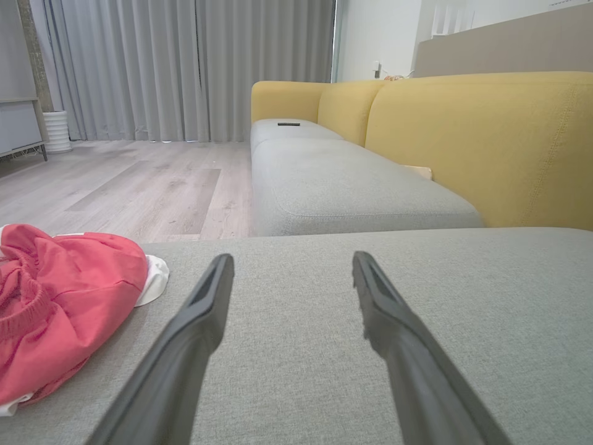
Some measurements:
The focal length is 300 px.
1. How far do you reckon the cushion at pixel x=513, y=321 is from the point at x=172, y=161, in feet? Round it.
9 feet
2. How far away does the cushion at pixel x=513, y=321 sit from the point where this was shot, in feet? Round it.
1 foot
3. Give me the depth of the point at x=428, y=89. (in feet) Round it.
4 feet
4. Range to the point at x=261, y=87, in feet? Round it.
9 feet
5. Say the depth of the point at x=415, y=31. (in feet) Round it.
6 feet
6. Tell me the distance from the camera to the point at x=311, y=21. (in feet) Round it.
11 feet
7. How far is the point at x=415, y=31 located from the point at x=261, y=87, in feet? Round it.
5 feet
